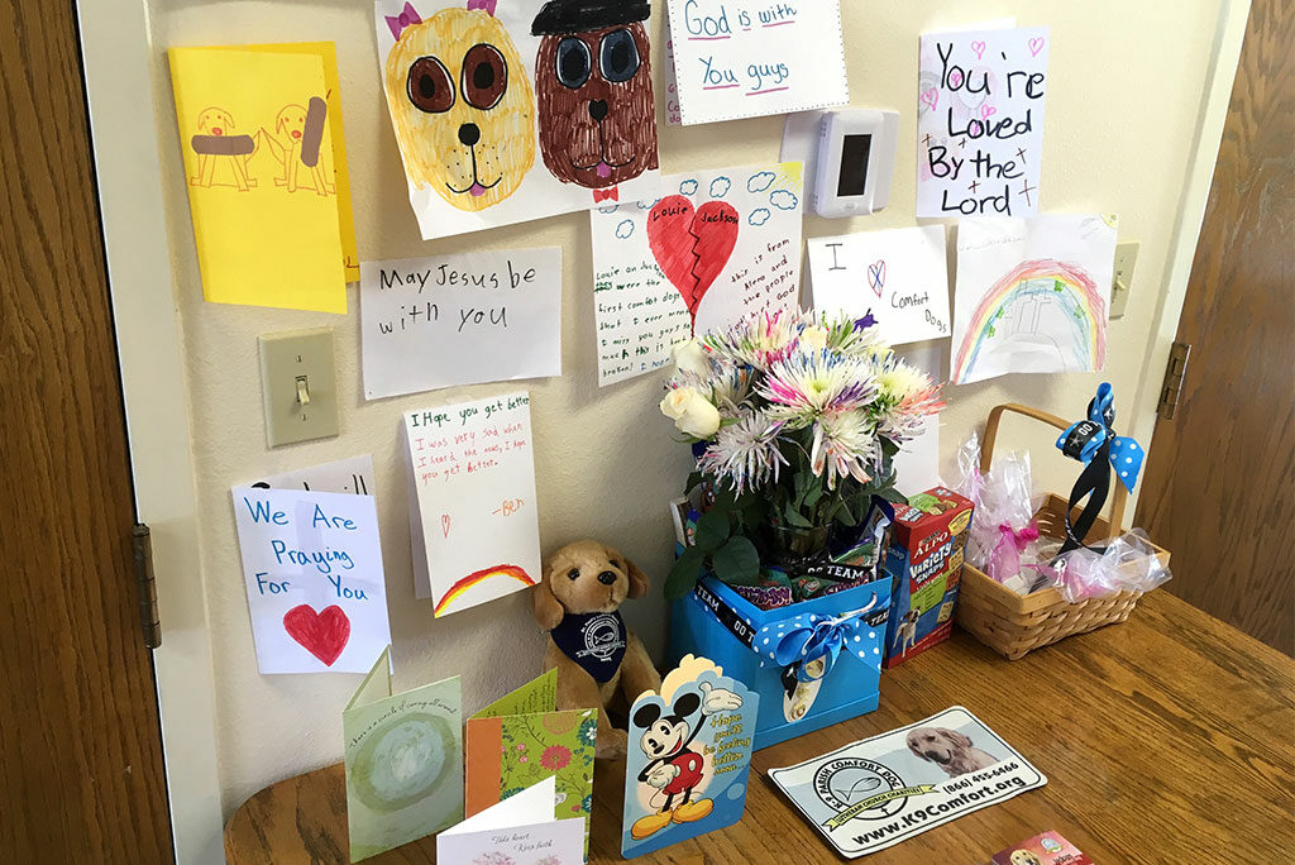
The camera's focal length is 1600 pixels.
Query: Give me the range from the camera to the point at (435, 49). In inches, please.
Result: 52.5 inches.
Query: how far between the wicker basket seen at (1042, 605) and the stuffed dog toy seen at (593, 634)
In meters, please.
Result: 0.486 meters.
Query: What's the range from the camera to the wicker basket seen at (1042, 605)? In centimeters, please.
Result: 167.6 centimeters.
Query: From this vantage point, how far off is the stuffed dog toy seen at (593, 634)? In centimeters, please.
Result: 154.1 centimeters.
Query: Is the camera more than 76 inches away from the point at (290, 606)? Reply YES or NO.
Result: NO.
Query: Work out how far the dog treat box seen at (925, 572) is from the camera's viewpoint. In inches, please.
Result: 65.3 inches.
